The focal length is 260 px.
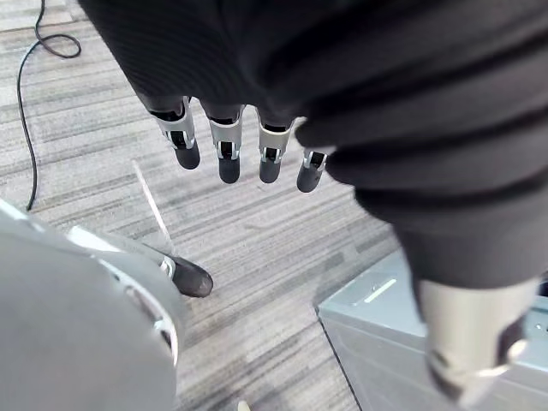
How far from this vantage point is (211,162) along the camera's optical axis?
0.574 meters

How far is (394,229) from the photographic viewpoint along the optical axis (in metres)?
0.079

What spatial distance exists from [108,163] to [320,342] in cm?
59.1

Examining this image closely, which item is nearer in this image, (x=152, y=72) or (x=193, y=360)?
(x=152, y=72)

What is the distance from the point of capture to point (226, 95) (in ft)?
0.284

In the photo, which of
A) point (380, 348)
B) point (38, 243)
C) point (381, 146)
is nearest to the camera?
point (381, 146)

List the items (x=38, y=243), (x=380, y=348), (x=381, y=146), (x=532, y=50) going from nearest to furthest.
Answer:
(x=532, y=50) < (x=381, y=146) < (x=38, y=243) < (x=380, y=348)

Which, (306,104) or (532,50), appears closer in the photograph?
(532,50)

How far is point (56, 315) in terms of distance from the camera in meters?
0.113

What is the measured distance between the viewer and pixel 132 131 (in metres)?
0.529

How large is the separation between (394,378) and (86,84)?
2.645ft

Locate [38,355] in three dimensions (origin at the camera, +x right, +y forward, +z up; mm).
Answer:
(-93, 99, -55)

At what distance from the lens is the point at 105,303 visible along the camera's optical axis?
147 millimetres

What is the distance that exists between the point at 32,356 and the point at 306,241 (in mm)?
549

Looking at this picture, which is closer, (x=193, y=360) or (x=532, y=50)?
(x=532, y=50)

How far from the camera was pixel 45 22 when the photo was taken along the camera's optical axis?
19.82 inches

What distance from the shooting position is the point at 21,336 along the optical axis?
9.5 centimetres

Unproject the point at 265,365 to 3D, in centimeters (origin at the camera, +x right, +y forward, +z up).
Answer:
(-3.4, 55.8, -32.5)

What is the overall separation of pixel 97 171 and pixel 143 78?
521 mm

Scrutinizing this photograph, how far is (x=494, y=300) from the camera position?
0.075m

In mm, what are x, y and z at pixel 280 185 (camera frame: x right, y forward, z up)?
(-1, 621, 68)

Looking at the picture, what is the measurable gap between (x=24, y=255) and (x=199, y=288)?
0.434m

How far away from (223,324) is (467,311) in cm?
53.6
